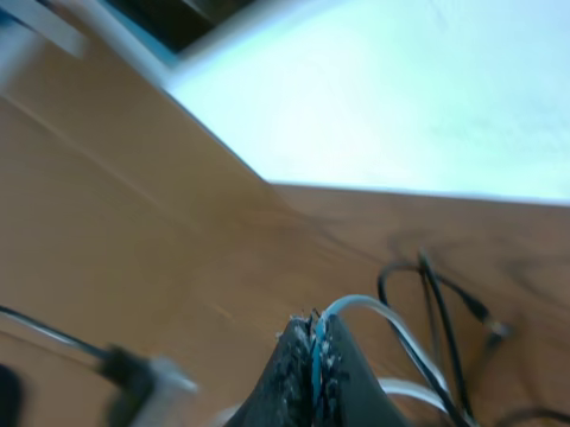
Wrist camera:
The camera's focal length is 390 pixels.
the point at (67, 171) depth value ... 84.2 centimeters.
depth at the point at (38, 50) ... 79.1 centimeters.
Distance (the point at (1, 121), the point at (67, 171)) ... 14.2 centimeters.
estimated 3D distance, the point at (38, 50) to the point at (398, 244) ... 79.3 centimeters.
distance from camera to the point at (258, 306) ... 78.1 centimeters.
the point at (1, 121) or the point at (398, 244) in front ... The point at (398, 244).
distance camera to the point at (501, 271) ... 47.5 centimeters.
